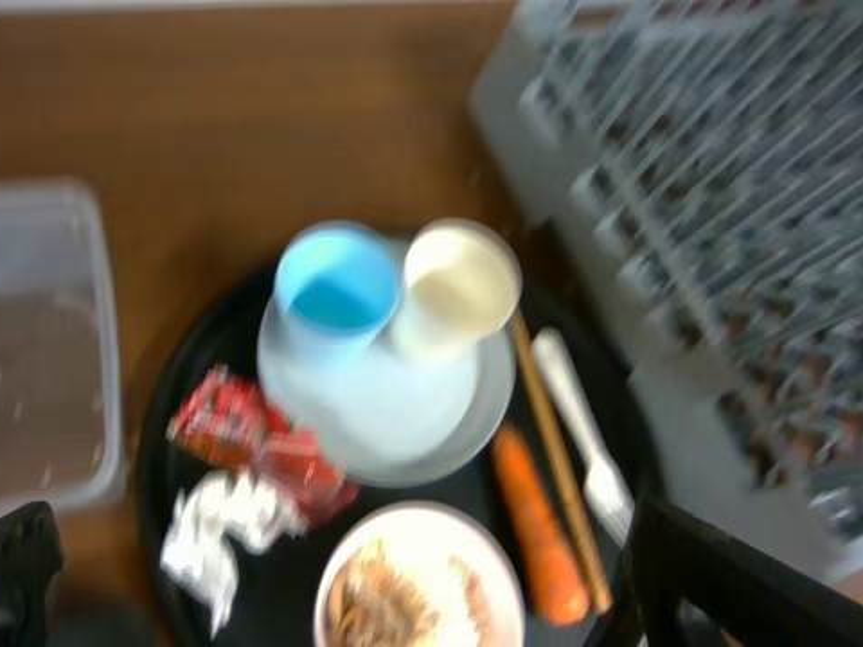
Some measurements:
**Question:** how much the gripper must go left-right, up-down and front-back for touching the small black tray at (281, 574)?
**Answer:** Approximately 42 mm to the left, 230 mm down and 189 mm forward.

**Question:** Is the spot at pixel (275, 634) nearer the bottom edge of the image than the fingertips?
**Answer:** Yes.

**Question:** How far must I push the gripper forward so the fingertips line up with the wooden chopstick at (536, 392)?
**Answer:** It's 304 mm.

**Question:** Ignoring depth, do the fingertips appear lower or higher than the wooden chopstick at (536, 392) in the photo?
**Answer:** In the photo, the fingertips appear lower than the wooden chopstick at (536, 392).

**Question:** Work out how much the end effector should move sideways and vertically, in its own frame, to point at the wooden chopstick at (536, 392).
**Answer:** To line the gripper up with the wooden chopstick at (536, 392) in its own frame, it should move 143 mm to the right and 169 mm down.

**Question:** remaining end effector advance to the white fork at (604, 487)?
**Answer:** 252 mm more.

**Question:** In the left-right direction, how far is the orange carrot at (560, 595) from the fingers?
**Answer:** About 131 mm to the right, I think.

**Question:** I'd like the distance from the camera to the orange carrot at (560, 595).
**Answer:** 358 mm.

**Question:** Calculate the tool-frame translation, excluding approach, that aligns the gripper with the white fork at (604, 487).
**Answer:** The in-plane displacement from the gripper axis to the white fork at (604, 487) amounts to 184 mm to the right and 216 mm down.

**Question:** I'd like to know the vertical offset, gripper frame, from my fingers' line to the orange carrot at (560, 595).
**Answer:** A correction of 236 mm down.

